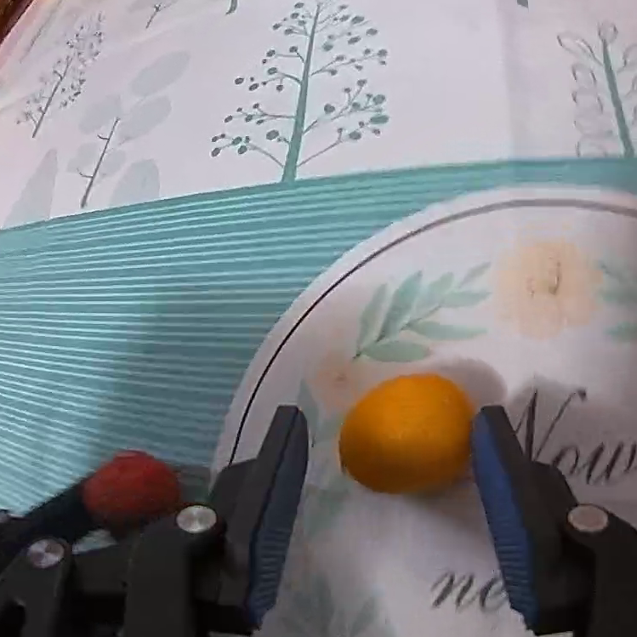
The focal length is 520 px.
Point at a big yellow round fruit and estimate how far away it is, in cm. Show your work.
Position in the image: (406, 437)
Opposite edges: (406, 375), (406, 492)
Span in the image = 492 - 375 = 117 px
Physical span ≈ 3.0 cm
Distance from the camera = focal length · physical span / span in the image = 520 · 3.0 / 117 = 13.3 cm
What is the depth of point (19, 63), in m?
0.379
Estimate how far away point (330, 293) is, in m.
0.175
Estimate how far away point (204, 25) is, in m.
0.274
